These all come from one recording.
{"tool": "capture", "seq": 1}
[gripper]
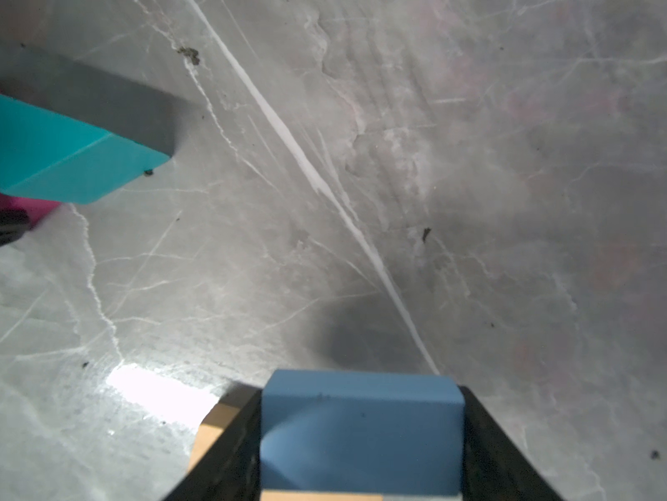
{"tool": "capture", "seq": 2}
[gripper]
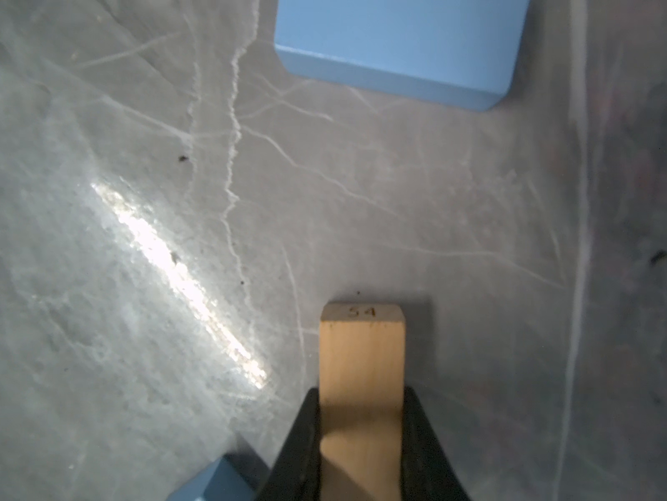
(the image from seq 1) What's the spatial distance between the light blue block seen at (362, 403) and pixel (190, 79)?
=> 136 mm
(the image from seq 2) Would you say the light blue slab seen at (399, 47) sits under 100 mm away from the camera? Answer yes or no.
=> yes
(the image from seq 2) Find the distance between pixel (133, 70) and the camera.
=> 84 mm
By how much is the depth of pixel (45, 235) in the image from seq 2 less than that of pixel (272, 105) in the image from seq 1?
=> 30 mm
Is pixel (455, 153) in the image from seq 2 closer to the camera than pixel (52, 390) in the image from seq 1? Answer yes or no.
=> yes
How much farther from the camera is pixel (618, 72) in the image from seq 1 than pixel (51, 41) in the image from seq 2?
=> 36 mm
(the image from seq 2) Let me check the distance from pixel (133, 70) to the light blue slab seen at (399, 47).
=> 76 mm
